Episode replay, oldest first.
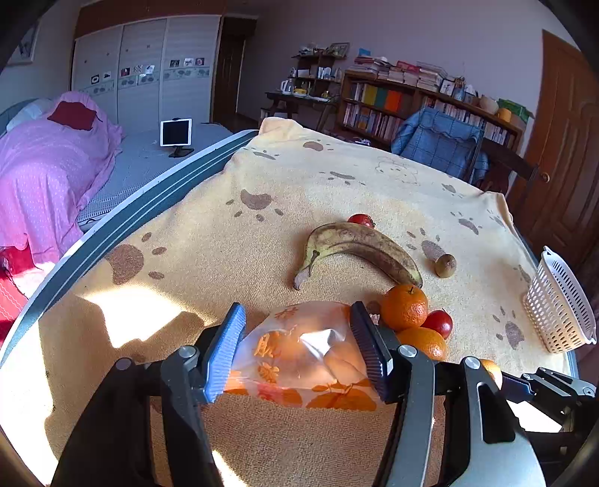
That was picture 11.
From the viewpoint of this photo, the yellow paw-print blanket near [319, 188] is 308 mm away.
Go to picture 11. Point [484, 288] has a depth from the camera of 219 mm.
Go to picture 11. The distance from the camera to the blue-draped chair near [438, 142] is 1114 mm.
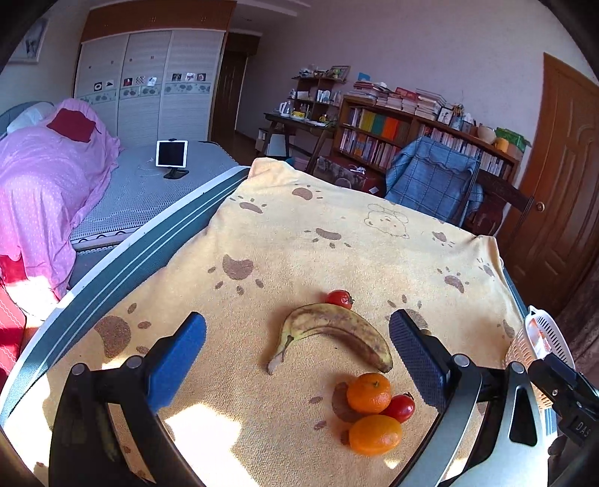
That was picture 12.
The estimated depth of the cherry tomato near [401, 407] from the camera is 149 mm.
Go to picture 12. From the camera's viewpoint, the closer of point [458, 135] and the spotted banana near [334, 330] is the spotted banana near [334, 330].
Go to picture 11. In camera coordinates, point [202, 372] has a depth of 68 mm.
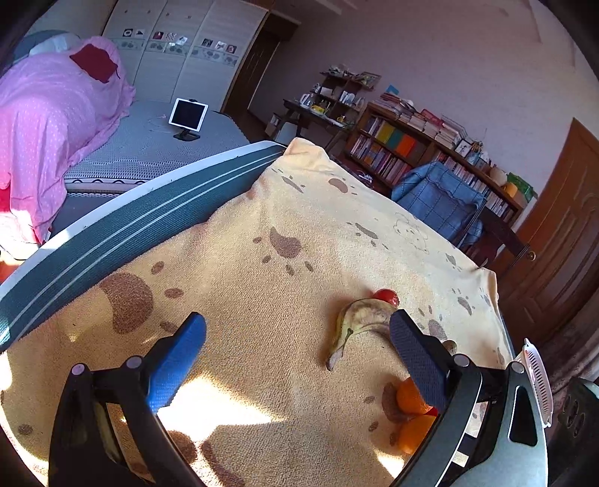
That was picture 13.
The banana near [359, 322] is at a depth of 191 mm.
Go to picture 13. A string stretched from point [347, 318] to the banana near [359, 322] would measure 13 mm.
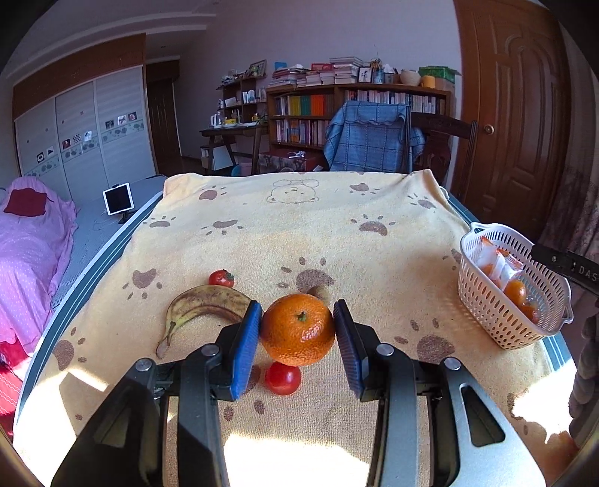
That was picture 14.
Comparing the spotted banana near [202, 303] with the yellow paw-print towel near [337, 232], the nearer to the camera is the spotted banana.
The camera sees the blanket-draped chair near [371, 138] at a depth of 1234 mm.
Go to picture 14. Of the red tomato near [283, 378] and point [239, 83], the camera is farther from point [239, 83].
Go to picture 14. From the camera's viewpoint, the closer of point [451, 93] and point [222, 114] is point [451, 93].
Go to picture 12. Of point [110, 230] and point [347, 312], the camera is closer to point [347, 312].
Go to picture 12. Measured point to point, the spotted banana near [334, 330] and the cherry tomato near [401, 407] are 103 mm apart.
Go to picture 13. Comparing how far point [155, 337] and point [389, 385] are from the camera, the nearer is point [155, 337].
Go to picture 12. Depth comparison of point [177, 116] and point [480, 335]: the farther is point [177, 116].
